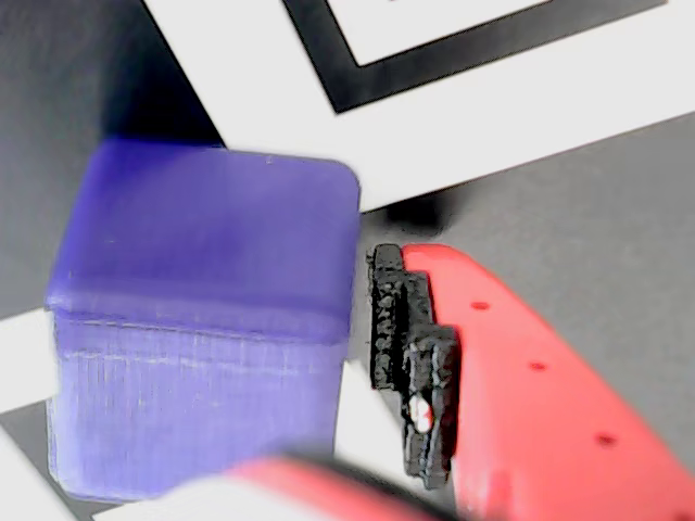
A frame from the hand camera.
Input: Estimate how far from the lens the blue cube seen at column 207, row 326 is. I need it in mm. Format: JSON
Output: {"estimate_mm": 100}
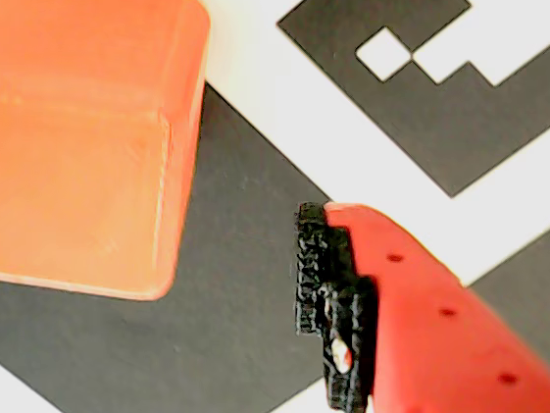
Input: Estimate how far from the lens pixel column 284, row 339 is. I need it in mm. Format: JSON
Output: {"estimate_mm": 231}
